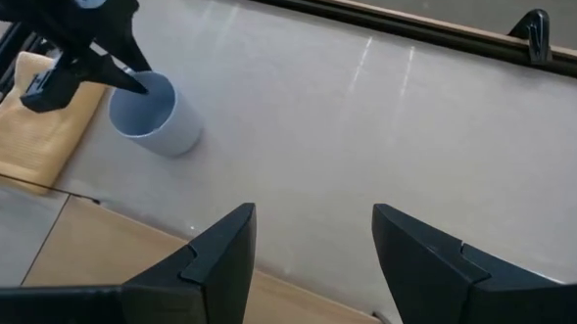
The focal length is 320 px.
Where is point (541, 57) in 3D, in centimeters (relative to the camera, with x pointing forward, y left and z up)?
(39.2, -31.8, 13.2)

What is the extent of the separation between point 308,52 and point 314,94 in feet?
0.233

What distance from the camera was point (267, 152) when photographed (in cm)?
43.7

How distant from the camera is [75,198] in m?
0.403

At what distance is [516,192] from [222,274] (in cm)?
42.9

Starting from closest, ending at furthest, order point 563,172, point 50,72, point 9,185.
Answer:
point 50,72 → point 563,172 → point 9,185

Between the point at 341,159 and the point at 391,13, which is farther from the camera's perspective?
the point at 391,13

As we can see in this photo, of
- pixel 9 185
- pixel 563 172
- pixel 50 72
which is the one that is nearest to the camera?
pixel 50 72

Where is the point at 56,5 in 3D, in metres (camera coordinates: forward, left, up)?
(0.289, 0.210, 0.142)

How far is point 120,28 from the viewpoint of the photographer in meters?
0.338

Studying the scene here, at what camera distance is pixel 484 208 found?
38.0 cm

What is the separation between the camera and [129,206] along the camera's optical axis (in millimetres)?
440

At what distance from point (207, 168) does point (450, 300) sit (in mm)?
404

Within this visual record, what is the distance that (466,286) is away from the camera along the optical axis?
0.197 ft

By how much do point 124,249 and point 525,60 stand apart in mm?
562

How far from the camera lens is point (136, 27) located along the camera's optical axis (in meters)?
0.529

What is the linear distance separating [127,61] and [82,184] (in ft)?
0.654

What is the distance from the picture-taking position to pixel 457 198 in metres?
0.387

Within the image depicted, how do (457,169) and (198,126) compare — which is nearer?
(457,169)

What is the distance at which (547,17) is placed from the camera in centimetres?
39.0

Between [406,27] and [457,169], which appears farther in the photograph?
[406,27]

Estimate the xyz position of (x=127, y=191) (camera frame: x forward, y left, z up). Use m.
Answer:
(0.446, 0.225, -0.041)

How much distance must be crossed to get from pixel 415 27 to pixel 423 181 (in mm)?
221
